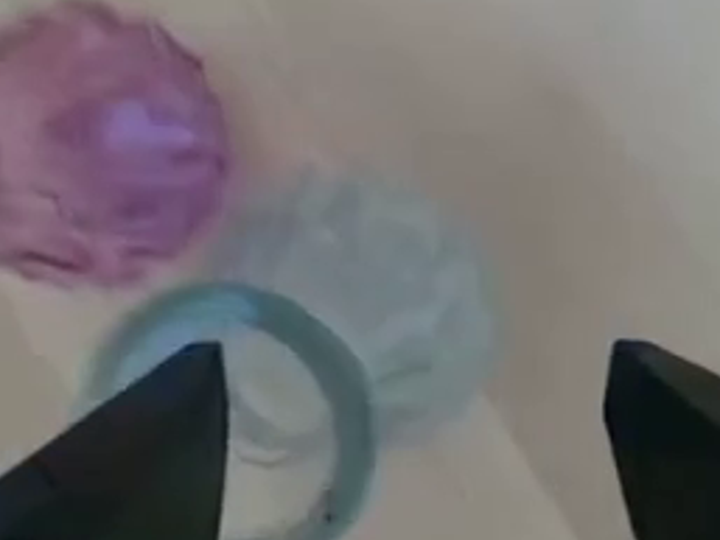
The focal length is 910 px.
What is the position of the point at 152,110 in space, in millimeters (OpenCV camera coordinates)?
(-40, -31, 171)

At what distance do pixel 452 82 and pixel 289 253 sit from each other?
57 mm

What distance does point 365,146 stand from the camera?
0.22 metres

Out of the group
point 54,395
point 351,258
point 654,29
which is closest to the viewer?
point 654,29

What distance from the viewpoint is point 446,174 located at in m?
0.21

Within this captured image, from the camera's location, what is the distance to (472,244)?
0.709ft

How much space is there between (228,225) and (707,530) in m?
0.16

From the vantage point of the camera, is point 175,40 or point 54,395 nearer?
point 175,40

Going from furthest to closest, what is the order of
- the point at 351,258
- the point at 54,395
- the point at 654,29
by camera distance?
the point at 54,395 → the point at 351,258 → the point at 654,29

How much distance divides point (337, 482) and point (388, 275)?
55 millimetres

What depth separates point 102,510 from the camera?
0.216ft

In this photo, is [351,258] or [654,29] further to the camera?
[351,258]

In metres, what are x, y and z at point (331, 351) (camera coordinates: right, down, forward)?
(-0.007, 0.020, 0.226)

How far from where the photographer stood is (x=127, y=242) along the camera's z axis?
16.8 cm

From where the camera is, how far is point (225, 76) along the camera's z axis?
220 millimetres

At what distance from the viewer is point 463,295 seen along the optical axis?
21.8 centimetres

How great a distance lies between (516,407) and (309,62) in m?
0.10

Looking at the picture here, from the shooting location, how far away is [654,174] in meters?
0.21

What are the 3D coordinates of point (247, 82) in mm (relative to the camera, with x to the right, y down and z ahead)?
(-28, -46, 219)

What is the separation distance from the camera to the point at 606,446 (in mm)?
218

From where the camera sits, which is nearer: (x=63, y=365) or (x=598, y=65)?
(x=598, y=65)

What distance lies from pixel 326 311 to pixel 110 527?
0.530 feet

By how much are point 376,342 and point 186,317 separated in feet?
0.16
